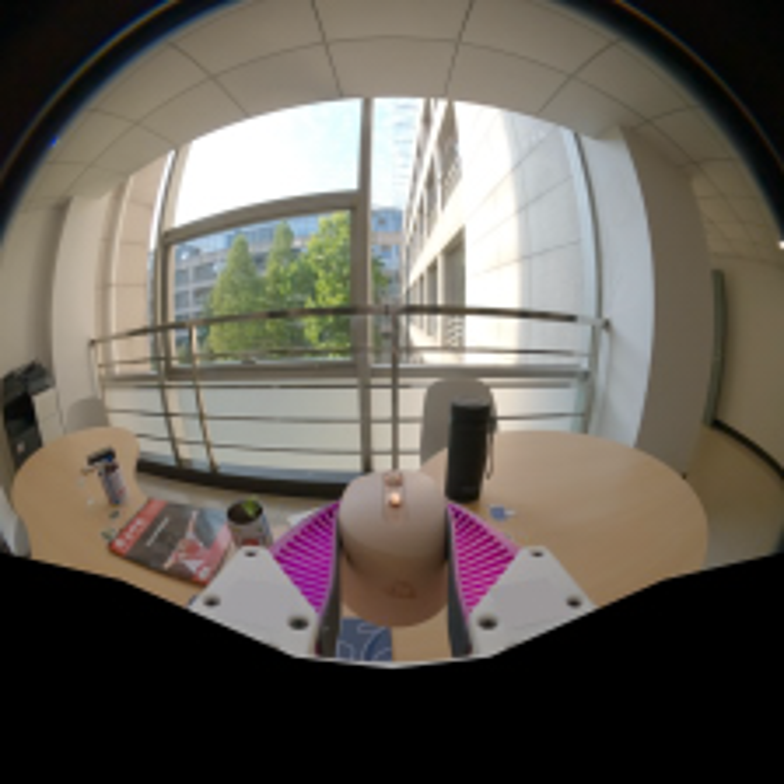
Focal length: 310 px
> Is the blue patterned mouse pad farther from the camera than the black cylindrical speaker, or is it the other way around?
black cylindrical speaker
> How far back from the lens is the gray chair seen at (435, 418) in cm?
133.6
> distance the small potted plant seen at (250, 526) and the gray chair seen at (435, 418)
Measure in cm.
102.1
